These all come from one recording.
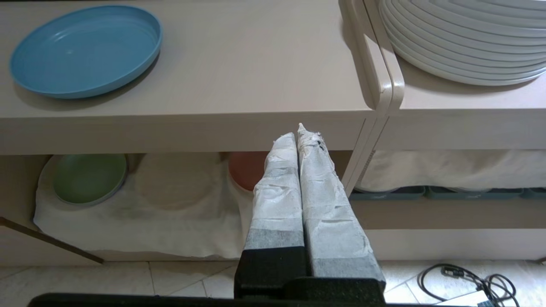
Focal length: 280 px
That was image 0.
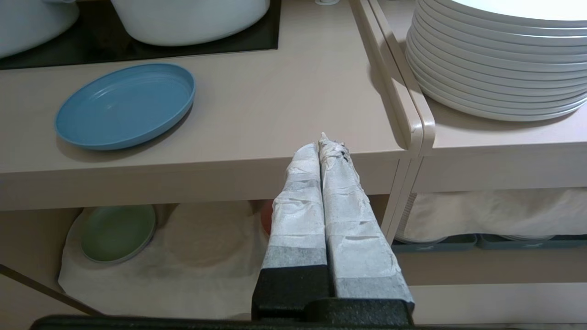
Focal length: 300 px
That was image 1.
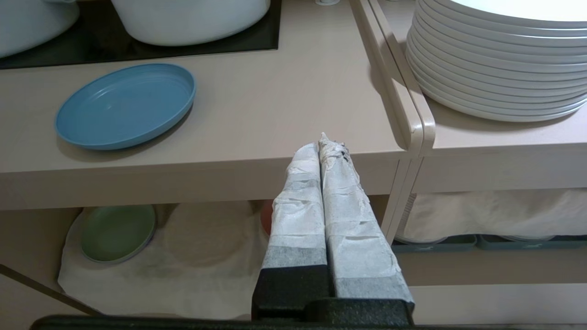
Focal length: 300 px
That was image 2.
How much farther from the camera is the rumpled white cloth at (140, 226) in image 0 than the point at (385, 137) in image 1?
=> 37 centimeters
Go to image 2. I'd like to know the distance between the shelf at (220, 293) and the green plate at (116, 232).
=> 33 centimeters
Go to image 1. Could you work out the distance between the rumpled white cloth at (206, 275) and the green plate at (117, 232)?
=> 29 centimeters
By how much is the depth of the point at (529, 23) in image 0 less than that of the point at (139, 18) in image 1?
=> 26 centimeters
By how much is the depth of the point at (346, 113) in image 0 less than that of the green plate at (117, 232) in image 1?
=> 46 centimeters
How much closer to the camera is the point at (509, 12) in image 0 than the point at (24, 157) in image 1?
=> 12 centimeters
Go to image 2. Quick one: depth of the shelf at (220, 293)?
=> 74 centimeters
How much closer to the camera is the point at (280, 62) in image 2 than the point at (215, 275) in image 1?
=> 22 centimeters
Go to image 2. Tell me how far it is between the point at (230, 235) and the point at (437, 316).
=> 68 centimeters
